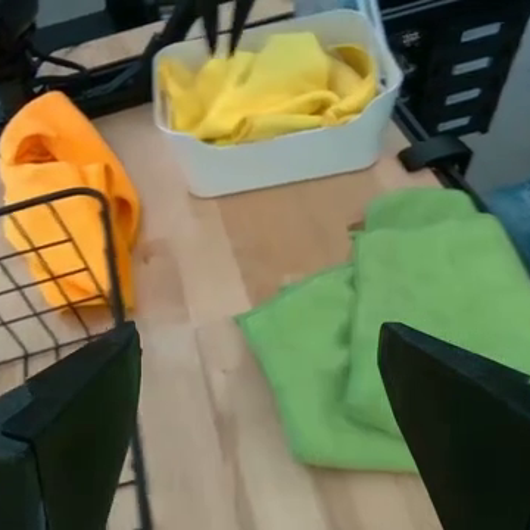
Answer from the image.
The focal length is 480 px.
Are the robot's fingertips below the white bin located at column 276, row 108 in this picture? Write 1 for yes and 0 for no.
1.

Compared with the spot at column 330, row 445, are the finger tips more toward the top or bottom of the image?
Top.

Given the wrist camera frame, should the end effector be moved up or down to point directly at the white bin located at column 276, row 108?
Up.

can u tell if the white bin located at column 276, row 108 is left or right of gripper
Right.

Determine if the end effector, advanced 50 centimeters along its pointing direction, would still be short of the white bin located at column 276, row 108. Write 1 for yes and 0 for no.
0

